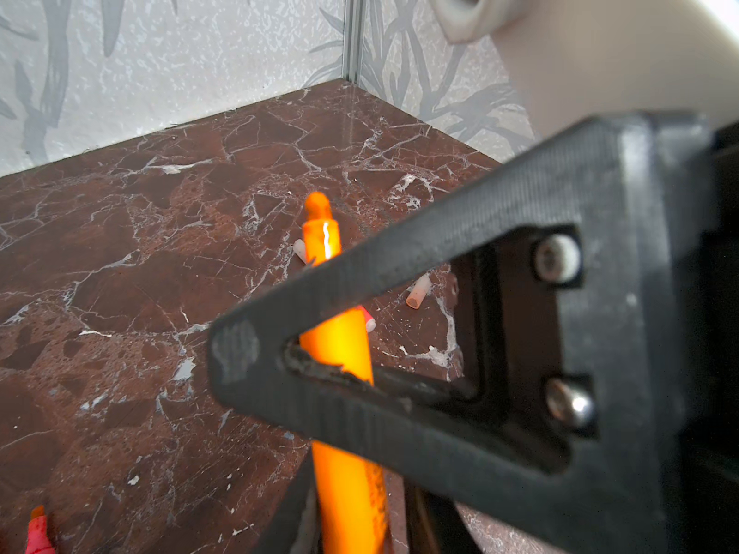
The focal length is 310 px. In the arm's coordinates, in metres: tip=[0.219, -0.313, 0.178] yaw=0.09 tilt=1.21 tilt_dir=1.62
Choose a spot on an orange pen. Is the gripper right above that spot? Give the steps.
Orange pen: at (349, 478)
Spot straight below the gripper: (337, 526)
Gap right in the image ≈ -0.007 m (measured in the arm's xy plane; from this camera angle, the point appears right of the landing spot)
Gap up in the image ≈ -0.011 m (measured in the arm's xy plane; from this camera angle, the point appears above the landing spot)
Image right, in the arm's axes = (cos(yaw), sin(yaw)) = (cos(0.09), sin(0.09)) = (0.996, 0.090)
Image up, in the arm's axes = (-sin(yaw), cos(yaw)) = (-0.090, 0.996)
Move = gap right × image right + gap up × image up = -0.007 × (0.996, 0.090) + (-0.011) × (-0.090, 0.996) = (-0.006, -0.012) m
Goal = tip + move = (0.219, -0.313) + (-0.006, -0.012) = (0.213, -0.325) m
Distance to move = √((-0.006)² + (-0.012)²) = 0.013 m
Lined up (within 0.02 m)? 0.013 < 0.02, so yes
